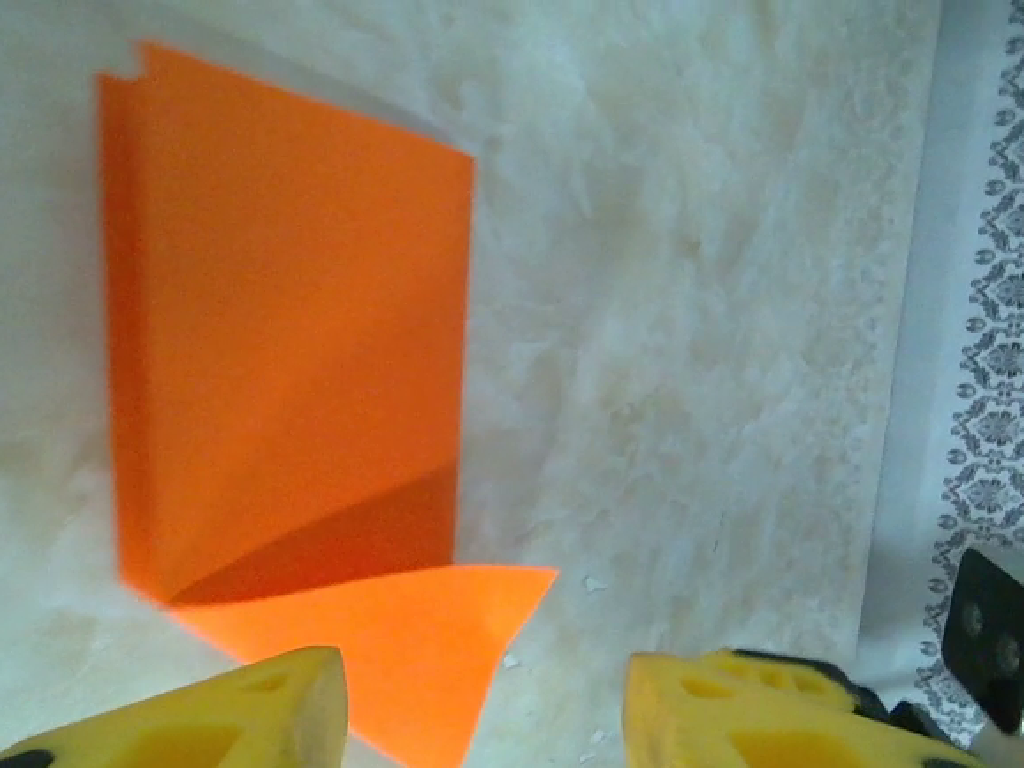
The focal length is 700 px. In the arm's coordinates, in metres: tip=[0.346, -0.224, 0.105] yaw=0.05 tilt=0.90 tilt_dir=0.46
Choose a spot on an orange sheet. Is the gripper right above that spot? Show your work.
Orange sheet: pixel (289, 230)
Going straight down, the gripper lands at: (177, 547)
Error right in the picture ≈ 0.030 m
Error up in the picture ≈ 0.071 m
Picture right, in the arm's axes = (cos(yaw), sin(yaw)) = (cos(0.05), sin(0.05)) = (0.999, 0.050)
Picture up, in the arm's axes = (-sin(yaw), cos(yaw)) = (-0.050, 0.999)
Move = error right × picture right + error up × picture up = 0.030 × (0.999, 0.050) + 0.071 × (-0.050, 0.999) = (0.026, 0.072) m
New position = tip + move = (0.346, -0.224) + (0.026, 0.072) = (0.372, -0.152) m
Length of the move = √(0.026² + 0.072²) = 0.077 m
Lined up (within 0.02 m)? 0.077 ≥ 0.02, so no
